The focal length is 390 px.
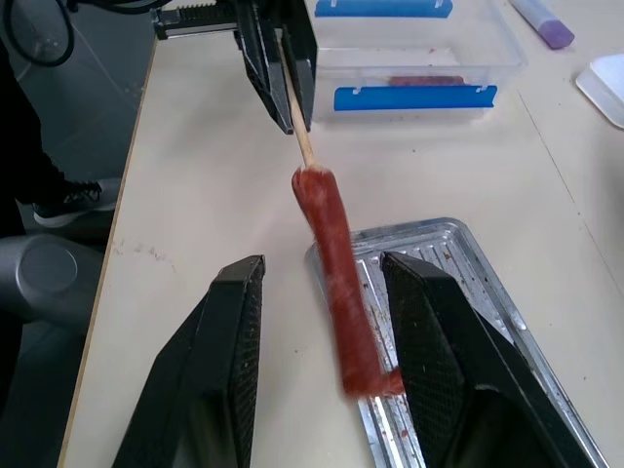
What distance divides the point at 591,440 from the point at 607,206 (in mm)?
216

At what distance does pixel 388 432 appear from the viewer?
0.775 ft

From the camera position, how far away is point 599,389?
261mm

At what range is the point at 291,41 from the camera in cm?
17.3

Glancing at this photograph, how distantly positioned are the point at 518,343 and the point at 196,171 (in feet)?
0.944

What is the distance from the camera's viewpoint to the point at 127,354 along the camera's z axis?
25.6cm

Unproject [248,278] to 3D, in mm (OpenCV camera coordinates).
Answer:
(-12, 9, 81)

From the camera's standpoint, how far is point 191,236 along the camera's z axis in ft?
0.994

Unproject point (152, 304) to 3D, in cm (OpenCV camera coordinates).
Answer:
(-10.8, 5.0, 27.4)

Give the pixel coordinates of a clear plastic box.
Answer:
(409, 69)

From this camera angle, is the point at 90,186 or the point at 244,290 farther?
the point at 90,186

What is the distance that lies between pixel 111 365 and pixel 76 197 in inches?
42.79

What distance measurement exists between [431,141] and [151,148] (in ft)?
0.864

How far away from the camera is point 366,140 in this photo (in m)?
0.367

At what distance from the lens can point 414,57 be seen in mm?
449

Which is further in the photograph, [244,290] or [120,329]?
[120,329]

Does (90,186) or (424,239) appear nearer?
(424,239)

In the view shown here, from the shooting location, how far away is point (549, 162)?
37.4 centimetres
